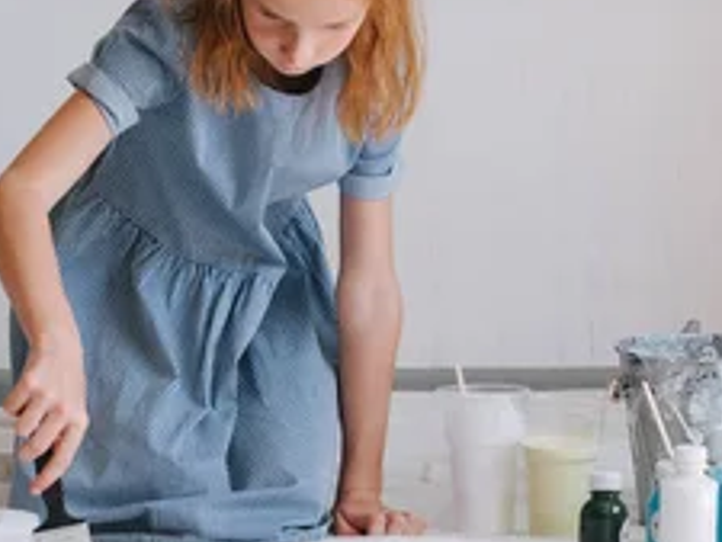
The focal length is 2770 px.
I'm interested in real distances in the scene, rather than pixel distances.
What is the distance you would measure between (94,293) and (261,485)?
0.83ft

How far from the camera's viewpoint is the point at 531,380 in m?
3.75

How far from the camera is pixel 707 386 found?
277cm

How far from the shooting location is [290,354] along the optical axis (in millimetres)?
2814

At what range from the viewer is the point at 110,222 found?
109 inches

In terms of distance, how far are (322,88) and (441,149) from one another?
3.51 feet

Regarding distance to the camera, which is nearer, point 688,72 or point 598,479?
point 598,479

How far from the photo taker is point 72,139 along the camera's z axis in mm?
2534

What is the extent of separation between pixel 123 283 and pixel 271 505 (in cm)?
27

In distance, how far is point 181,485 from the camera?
2.71 m

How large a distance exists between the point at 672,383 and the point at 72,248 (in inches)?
24.0

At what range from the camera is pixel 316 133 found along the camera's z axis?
2673 mm

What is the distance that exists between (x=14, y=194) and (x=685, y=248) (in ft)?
4.91

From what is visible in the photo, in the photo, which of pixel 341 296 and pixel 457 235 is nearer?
pixel 341 296

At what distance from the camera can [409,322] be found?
3.74m

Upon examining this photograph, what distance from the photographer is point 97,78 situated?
2567 mm

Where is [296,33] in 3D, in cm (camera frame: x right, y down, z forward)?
(-6, -21, 247)

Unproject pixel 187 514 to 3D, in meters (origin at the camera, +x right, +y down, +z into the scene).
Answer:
(-0.17, 0.24, 2.68)

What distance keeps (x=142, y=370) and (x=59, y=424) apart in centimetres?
42

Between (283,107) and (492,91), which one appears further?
(492,91)

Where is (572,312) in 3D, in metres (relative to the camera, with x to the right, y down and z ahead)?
(0.29, 0.06, 3.77)
